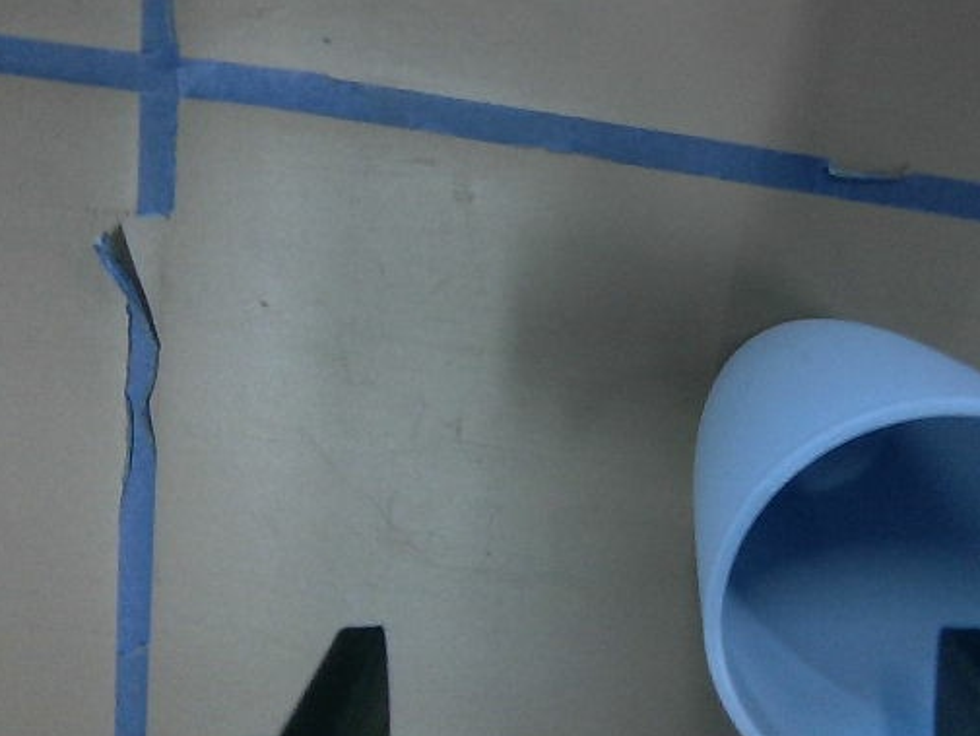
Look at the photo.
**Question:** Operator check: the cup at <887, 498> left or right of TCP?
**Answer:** Right

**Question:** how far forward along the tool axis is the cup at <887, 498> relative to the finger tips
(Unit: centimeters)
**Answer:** Around 8.3 centimeters

